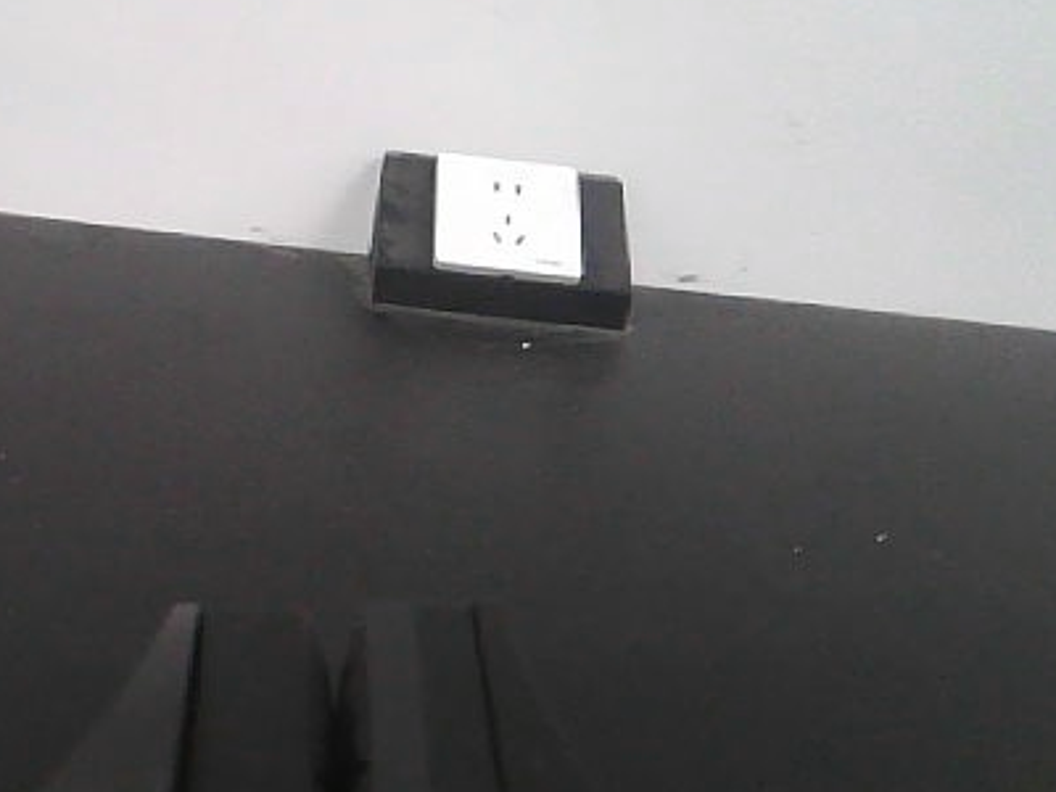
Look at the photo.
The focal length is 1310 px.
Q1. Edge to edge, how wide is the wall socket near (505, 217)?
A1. I'd estimate 8.6 centimeters.

